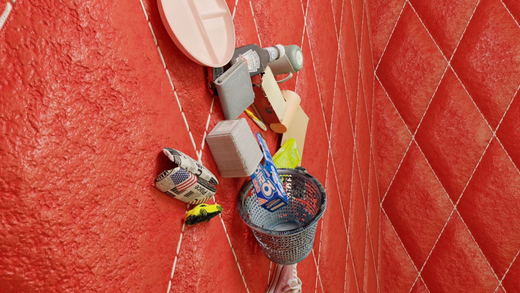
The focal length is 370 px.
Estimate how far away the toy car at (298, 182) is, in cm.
122.4
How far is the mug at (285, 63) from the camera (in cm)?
113.2
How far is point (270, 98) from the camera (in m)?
1.026
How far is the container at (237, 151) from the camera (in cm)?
88.0
